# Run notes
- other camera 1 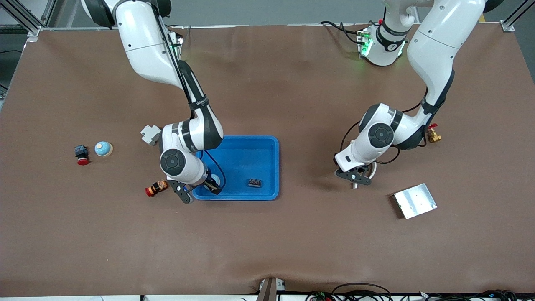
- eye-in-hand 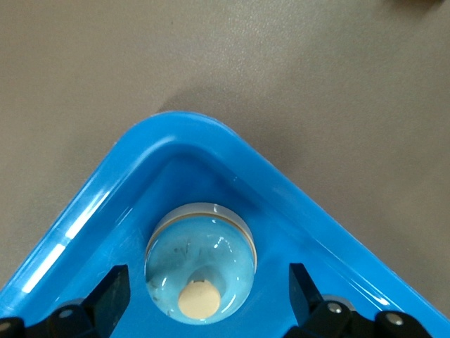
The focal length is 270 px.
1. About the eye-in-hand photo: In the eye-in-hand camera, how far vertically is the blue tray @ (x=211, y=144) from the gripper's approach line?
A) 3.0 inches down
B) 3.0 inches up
B
